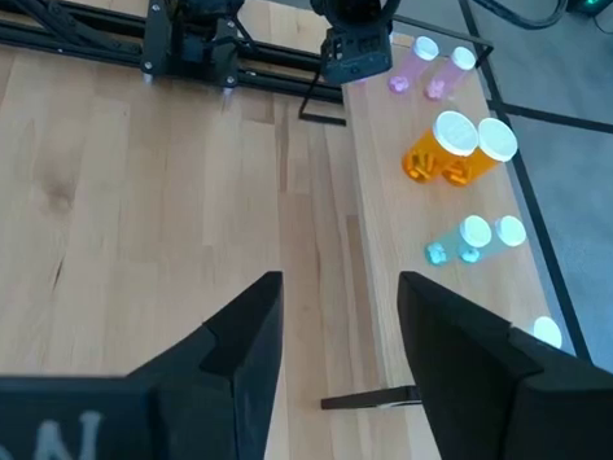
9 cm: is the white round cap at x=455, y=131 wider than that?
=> no
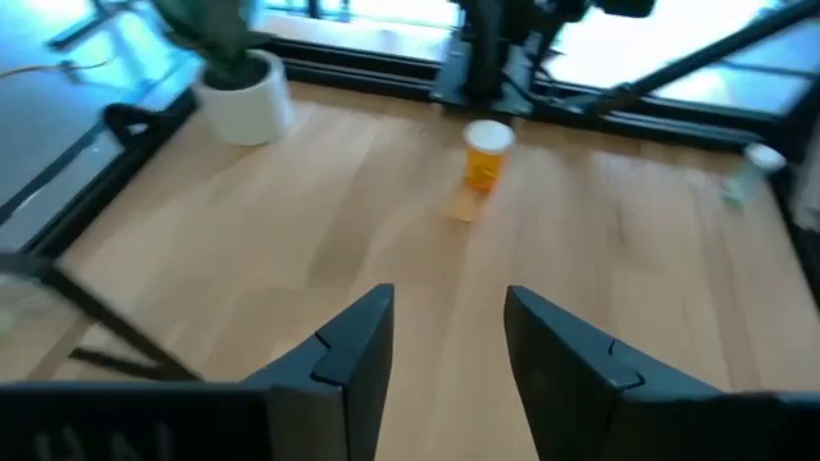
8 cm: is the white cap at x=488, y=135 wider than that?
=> no
